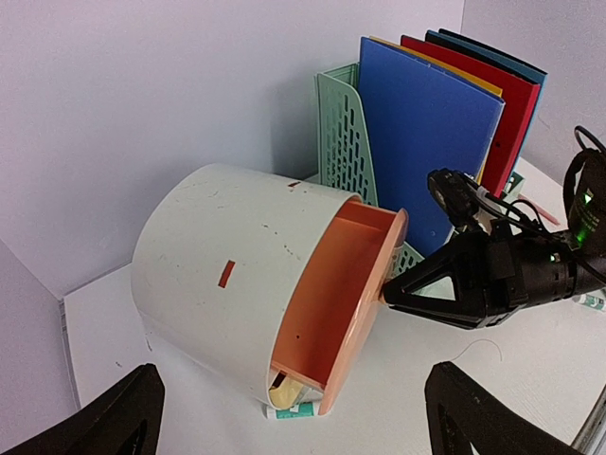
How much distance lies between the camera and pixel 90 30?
32.0 centimetres

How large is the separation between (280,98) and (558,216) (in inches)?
25.81

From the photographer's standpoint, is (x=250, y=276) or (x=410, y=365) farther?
(x=410, y=365)

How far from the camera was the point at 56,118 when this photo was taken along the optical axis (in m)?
0.362

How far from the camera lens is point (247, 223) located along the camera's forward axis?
0.867ft

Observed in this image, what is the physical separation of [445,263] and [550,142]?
2.384 feet

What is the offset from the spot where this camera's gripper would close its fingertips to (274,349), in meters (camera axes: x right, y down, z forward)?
(-0.014, 0.041, 0.132)

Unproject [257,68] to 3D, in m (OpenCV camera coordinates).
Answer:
(-0.063, -0.261, 0.504)

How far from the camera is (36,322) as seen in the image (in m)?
0.405

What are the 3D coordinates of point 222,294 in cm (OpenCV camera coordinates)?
(-5.5, 5.6, 24.1)

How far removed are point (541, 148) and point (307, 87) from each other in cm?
64.5

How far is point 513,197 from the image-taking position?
0.527 m

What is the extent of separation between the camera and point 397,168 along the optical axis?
0.434m

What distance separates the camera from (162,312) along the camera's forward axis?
27.2cm

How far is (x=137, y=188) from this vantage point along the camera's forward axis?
515 mm

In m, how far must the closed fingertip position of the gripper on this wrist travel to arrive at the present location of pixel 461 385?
0.051

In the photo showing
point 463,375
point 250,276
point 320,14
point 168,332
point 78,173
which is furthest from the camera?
point 320,14

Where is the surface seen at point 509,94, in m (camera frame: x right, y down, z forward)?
(0.293, -0.173, 0.346)

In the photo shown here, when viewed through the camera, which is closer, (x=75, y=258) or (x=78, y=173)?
(x=78, y=173)

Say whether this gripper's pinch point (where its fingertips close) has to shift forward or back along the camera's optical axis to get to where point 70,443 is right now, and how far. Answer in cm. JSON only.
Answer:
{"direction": "back", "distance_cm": 4.6}

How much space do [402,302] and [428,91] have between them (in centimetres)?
25.3

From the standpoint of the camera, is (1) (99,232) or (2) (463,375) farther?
(1) (99,232)

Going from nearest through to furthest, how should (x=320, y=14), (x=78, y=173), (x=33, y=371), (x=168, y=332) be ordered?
(x=168, y=332) → (x=33, y=371) → (x=78, y=173) → (x=320, y=14)

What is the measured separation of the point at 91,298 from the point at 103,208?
6.95 inches

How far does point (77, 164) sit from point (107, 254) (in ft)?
0.665

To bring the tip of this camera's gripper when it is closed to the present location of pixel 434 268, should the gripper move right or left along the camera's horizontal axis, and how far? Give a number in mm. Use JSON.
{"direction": "right", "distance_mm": 110}

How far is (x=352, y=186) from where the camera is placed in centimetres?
49.4
